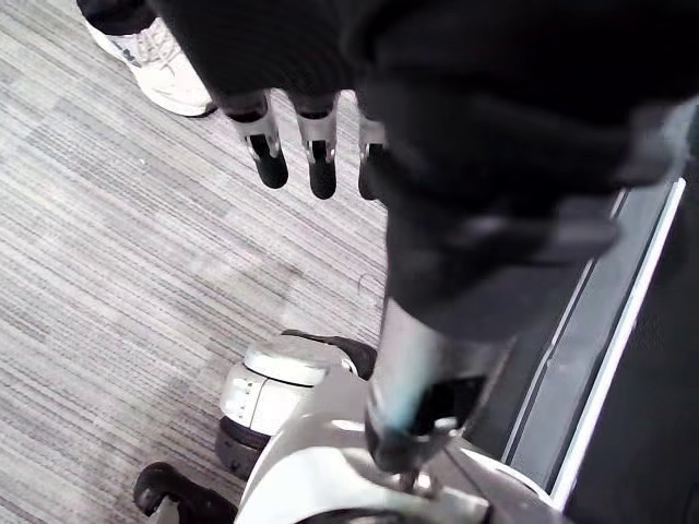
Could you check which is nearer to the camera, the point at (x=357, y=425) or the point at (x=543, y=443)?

The point at (x=357, y=425)

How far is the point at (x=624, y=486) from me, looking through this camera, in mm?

501 millimeters

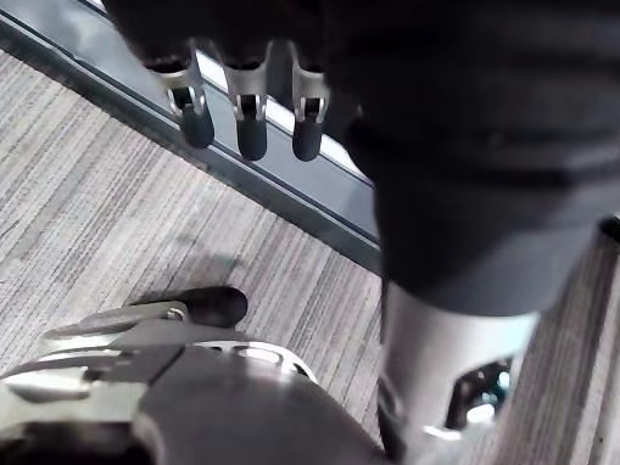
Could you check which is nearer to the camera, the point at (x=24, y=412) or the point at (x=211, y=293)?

The point at (x=24, y=412)

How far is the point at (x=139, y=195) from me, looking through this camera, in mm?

557 millimeters

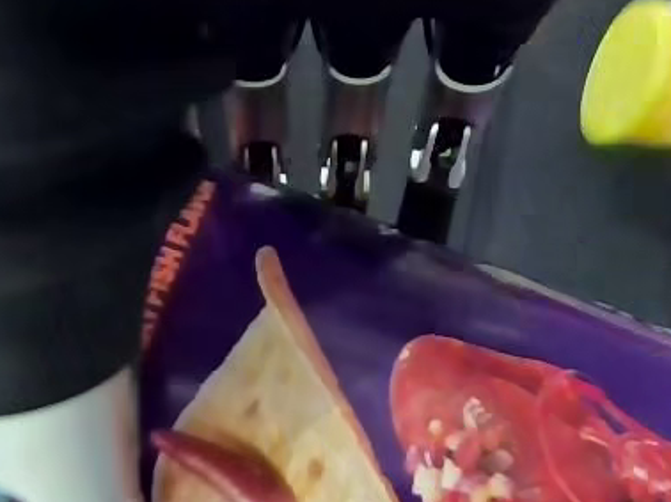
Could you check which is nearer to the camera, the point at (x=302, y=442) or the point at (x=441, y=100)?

The point at (x=302, y=442)

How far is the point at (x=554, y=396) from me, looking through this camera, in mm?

103 millimeters

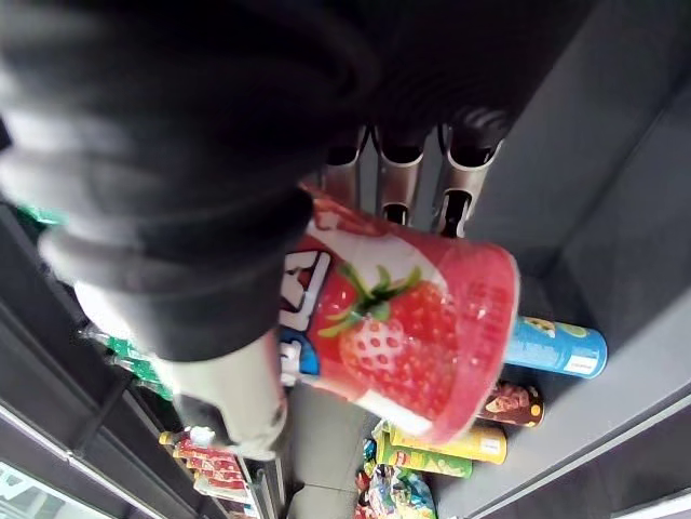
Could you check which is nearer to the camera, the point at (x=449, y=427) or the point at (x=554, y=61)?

The point at (x=554, y=61)

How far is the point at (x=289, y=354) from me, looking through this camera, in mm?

97 millimeters

